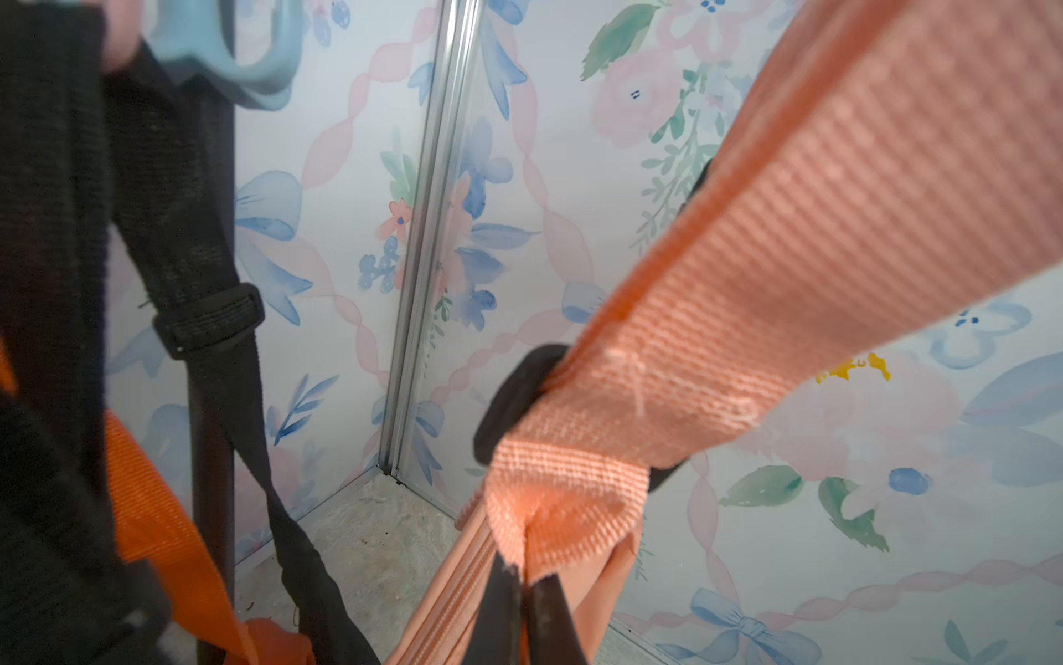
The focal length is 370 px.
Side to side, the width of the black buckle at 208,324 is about 0.019 m.
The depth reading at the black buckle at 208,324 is 0.128 m.
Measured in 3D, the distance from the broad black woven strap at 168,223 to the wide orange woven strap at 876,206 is 0.161 m.
